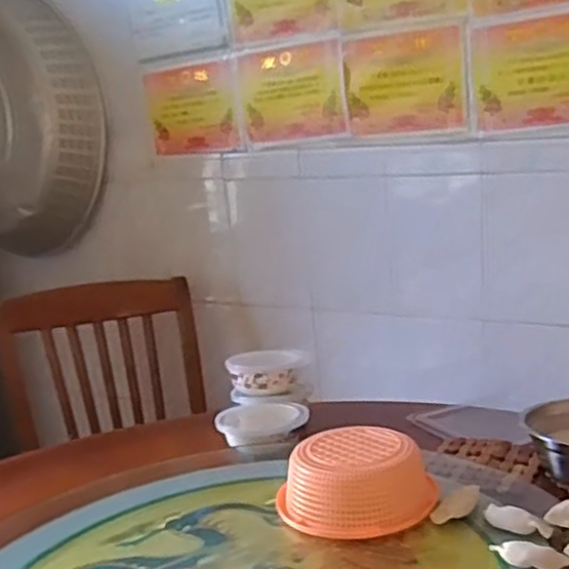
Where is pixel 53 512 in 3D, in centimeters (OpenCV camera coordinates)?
(-24.6, 25.1, 80.6)

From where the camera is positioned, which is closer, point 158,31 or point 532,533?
point 532,533

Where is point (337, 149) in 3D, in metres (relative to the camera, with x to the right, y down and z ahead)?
(0.119, -0.268, 1.518)

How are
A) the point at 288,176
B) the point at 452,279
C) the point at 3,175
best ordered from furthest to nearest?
1. the point at 3,175
2. the point at 288,176
3. the point at 452,279

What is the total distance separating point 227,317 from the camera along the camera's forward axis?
1.74 metres

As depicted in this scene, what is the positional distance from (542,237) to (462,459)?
57.4 cm

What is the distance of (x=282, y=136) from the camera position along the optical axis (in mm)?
1580

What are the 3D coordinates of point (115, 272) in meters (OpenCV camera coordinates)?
(-0.404, -0.017, 1.907)

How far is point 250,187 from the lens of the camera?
5.406ft

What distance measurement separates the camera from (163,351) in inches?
66.54

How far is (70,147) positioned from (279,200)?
527 mm

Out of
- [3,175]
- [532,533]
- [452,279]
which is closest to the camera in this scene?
[532,533]

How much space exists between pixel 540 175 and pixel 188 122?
2.633 ft

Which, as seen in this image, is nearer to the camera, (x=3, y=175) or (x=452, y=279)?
(x=452, y=279)

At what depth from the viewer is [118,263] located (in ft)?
6.28

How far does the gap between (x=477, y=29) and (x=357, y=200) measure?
1.288 feet

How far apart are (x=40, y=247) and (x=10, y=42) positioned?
452 mm

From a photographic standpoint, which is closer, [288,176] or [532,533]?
[532,533]

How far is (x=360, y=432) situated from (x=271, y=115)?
956mm

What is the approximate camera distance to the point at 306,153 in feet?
5.13

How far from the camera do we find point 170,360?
5.564 ft

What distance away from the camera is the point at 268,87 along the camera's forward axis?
156.9cm

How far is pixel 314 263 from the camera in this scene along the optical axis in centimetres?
159.4
